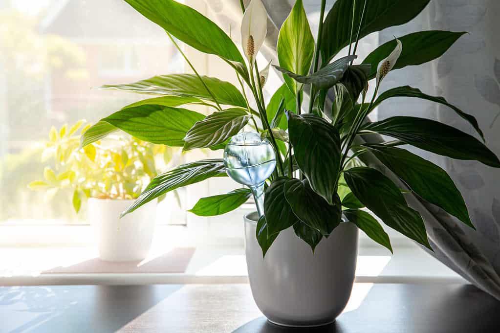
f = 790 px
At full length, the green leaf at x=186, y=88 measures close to 8.0 inches.
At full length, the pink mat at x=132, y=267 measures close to 11.1 inches.
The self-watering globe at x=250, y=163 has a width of 2.7 inches.
